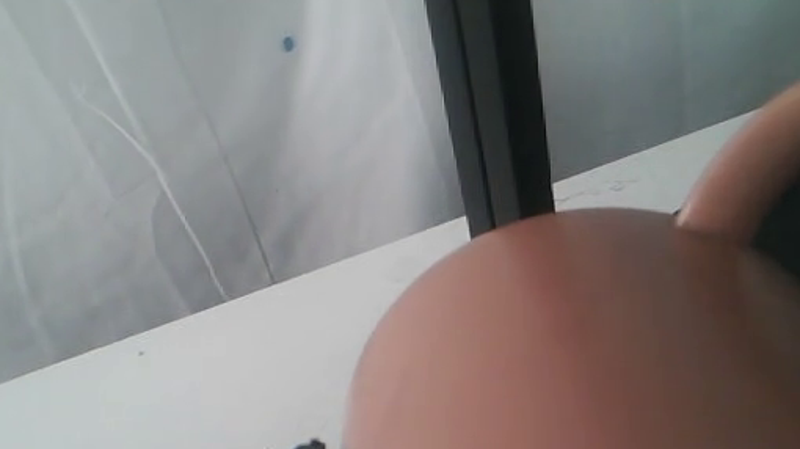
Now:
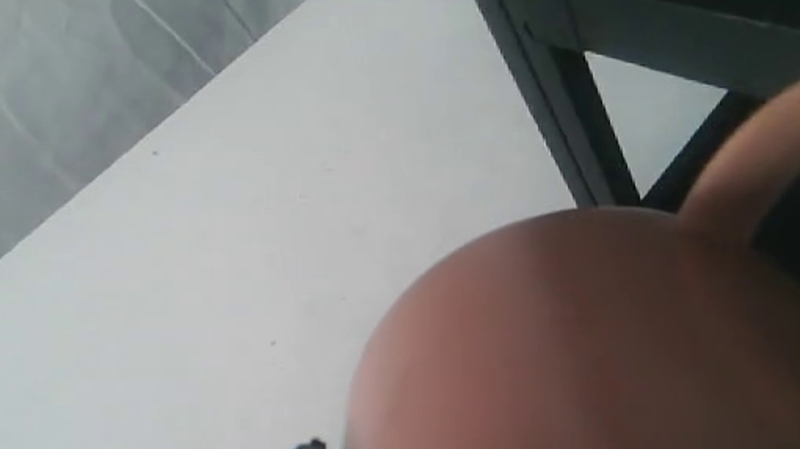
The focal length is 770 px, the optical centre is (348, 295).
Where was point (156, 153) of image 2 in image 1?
[141, 352]
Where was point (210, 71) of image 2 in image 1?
[222, 292]
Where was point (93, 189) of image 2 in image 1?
[66, 364]
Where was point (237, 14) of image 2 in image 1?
[263, 252]
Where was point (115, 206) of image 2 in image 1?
[81, 390]
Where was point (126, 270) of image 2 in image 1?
out of view
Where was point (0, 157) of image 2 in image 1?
out of view
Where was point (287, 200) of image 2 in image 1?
[253, 447]
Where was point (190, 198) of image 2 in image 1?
[158, 409]
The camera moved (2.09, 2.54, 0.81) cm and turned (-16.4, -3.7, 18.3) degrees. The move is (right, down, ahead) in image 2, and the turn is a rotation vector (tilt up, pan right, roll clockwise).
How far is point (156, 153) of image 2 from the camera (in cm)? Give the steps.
Match in image 1: (141, 352)
Lens distortion: small
Without the rotation = (141, 352) rotated by (16.4, 3.7, -18.3) degrees = (185, 188)
Disparity in y = 188 − 153 = 35 px
Pixels from centre = 188 − 295 = -107 px
Depth = (focal length × move down − pixels from centre × move ahead) ÷ disparity = (770 × 2.54 − (-107) × 0.81) ÷ 35 = (1955.8 − (-86.67)) ÷ 35 = 2042.47 ÷ 35 = 58.4 cm
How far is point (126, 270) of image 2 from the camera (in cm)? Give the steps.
Match in image 1: out of view, so can't triangulate
Depth ≈ 52.8 cm
